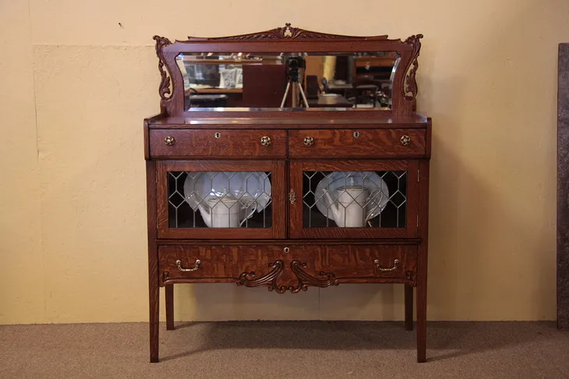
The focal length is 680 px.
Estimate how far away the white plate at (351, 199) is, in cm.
270.1
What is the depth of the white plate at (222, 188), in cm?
269.7
